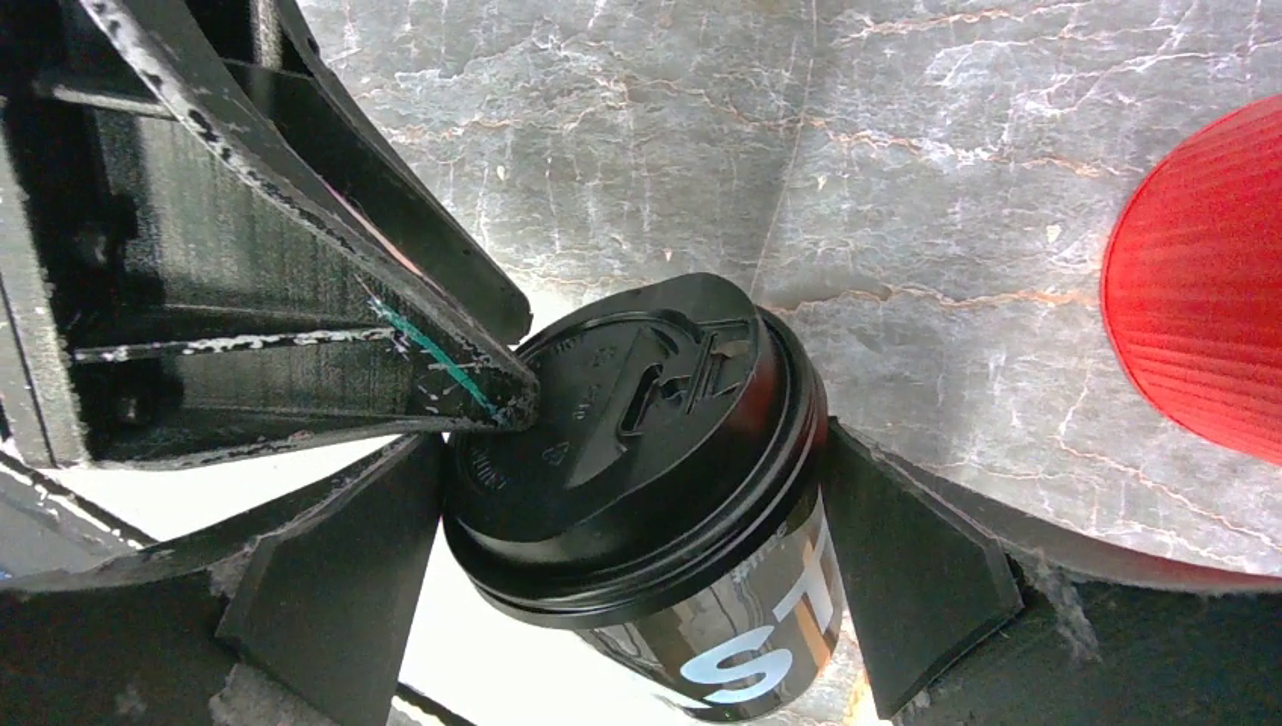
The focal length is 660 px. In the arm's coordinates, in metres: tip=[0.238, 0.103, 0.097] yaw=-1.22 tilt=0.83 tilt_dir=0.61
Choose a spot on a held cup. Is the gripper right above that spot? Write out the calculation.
Held cup: at (643, 439)
Spot straight below the gripper: (630, 438)
Error right in the image ≈ 0.008 m
Error up in the image ≈ 0.004 m
Image right, in the arm's axes = (cos(yaw), sin(yaw)) = (cos(-1.22), sin(-1.22)) = (0.344, -0.939)
Image up, in the arm's axes = (-sin(yaw), cos(yaw)) = (0.939, 0.344)
Move = error right × image right + error up × image up = 0.008 × (0.344, -0.939) + 0.004 × (0.939, 0.344) = (0.007, -0.006) m
Goal = tip + move = (0.238, 0.103) + (0.007, -0.006) = (0.245, 0.097) m
Distance to move = √(0.007² + (-0.006)²) = 0.009 m
Lined up (within 0.02 m)? 0.009 < 0.02, so yes
